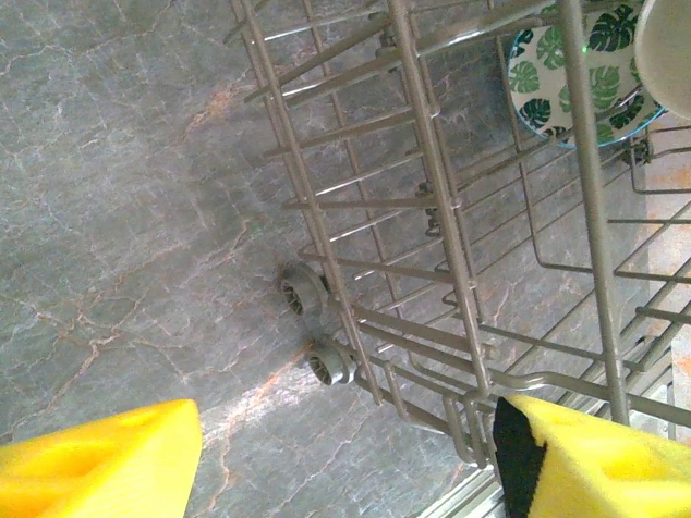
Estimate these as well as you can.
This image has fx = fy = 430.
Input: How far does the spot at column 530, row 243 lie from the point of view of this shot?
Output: around 44 cm
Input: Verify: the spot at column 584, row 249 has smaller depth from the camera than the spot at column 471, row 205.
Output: no
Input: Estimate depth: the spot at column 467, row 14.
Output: around 36 cm
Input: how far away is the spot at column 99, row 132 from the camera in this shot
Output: around 22 cm
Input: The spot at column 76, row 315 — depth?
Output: around 22 cm
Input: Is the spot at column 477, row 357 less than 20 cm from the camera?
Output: yes
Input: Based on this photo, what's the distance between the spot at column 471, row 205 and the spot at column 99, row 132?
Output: around 29 cm
